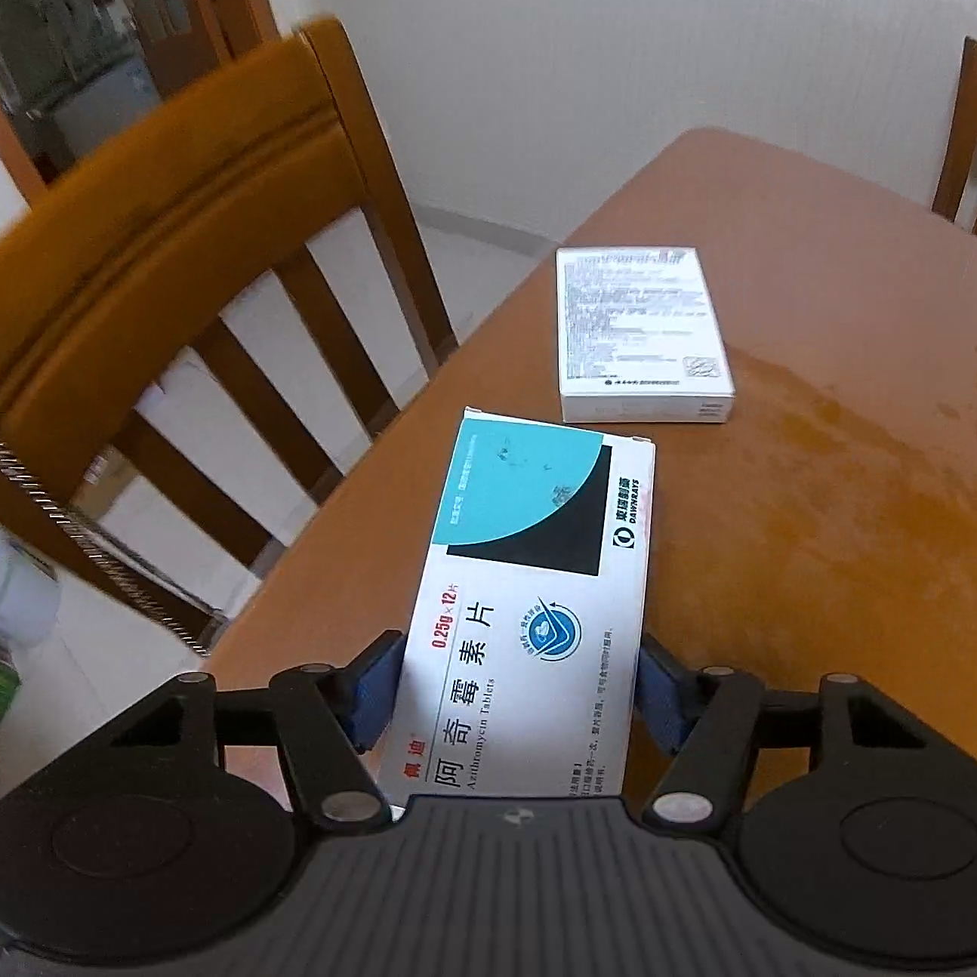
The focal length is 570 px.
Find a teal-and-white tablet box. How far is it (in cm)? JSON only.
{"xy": [531, 593], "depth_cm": 13.4}
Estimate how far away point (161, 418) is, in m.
1.328
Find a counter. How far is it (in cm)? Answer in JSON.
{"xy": [878, 449], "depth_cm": 21.9}
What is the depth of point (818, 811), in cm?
5.2
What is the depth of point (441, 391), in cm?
25.4
